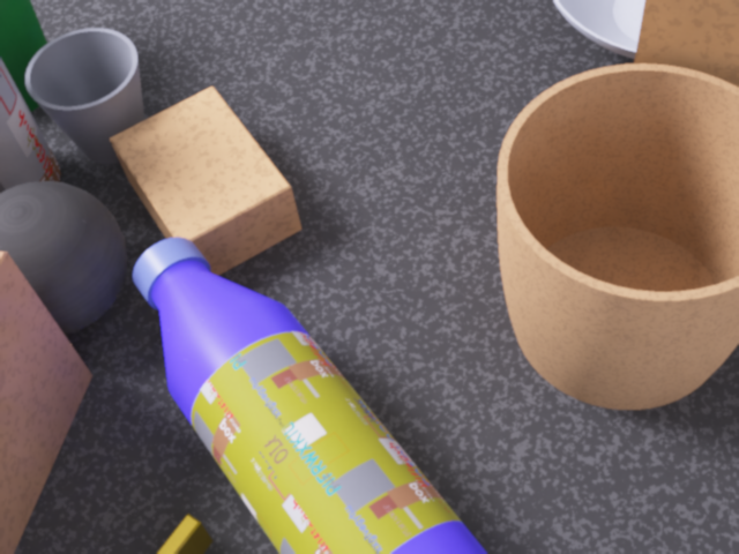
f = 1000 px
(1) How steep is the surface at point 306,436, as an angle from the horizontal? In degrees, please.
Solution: 0°
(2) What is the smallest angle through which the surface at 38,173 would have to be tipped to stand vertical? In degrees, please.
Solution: 0°
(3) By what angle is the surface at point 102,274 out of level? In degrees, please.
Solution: 77°
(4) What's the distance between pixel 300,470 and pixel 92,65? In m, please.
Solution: 0.257m
